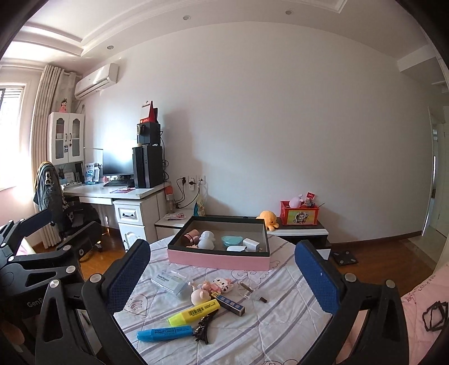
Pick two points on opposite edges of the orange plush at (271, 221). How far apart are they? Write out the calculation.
True size ≈ 18.7 cm
Edge pixels: (262, 211), (277, 228)
Size in pixels = √((277 - 262)² + (228 - 211)²) = 23 px
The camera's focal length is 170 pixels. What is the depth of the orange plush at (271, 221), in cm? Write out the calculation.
Distance from the camera = focal length × true size / size in pixels = 170 × 18.7 / 23 = 138.2 cm
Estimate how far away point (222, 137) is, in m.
1.557
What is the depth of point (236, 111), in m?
1.492
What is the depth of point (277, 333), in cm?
21.9
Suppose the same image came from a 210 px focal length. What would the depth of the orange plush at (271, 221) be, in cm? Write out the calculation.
Distance from the camera = focal length × true size / size in pixels = 210 × 18.7 / 23 = 170.7 cm
